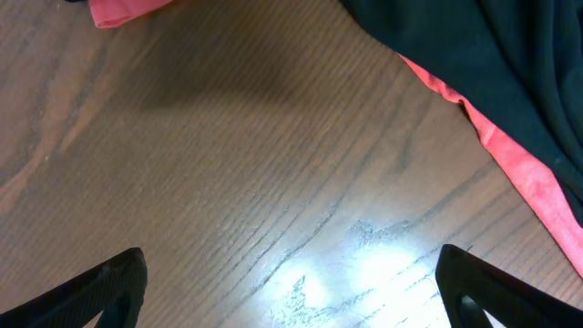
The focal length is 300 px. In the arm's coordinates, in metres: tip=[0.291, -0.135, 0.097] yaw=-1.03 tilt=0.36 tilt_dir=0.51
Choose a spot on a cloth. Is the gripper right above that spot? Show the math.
Cloth: at (498, 48)
Spot straight below the gripper: (287, 202)
Offset right in the picture ≈ 0.129 m
Offset up in the picture ≈ 0.100 m
Picture right, in the arm's axes = (cos(yaw), sin(yaw)) = (cos(-1.03), sin(-1.03)) = (0.515, -0.857)
Picture up, in the arm's axes = (-sin(yaw), cos(yaw)) = (0.857, 0.515)
Move = offset right × picture right + offset up × picture up = 0.129 × (0.515, -0.857) + 0.100 × (0.857, 0.515) = (0.152, -0.059) m
New position = tip + move = (0.291, -0.135) + (0.152, -0.059) = (0.443, -0.194) m
Length of the move = √(0.152² + (-0.059)²) = 0.163 m
Lined up (within 0.02 m)? 0.163 ≥ 0.02, so no
